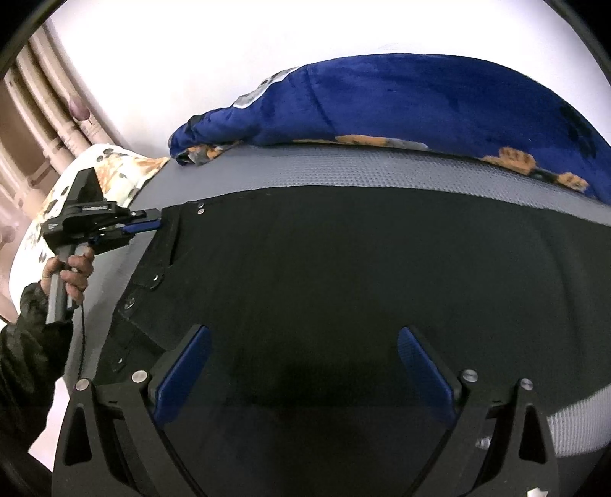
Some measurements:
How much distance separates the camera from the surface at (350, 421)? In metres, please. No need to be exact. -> about 0.12 metres
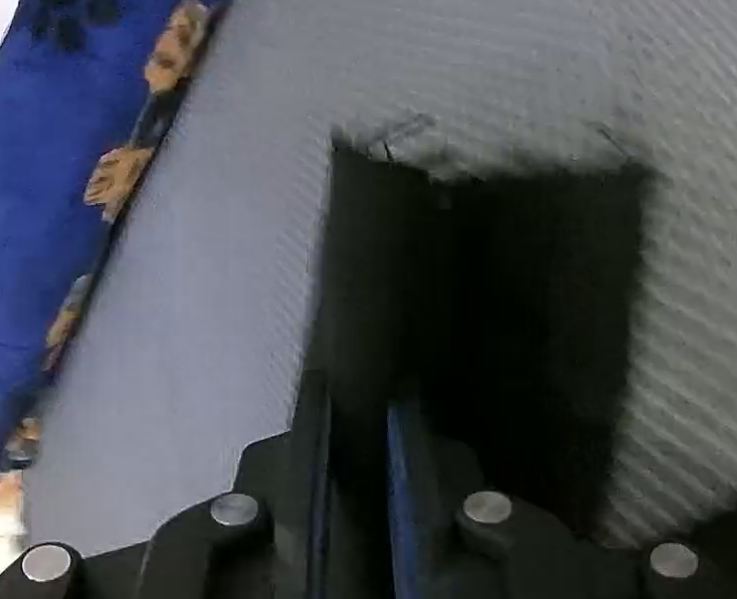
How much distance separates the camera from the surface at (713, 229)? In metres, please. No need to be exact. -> about 0.11 metres
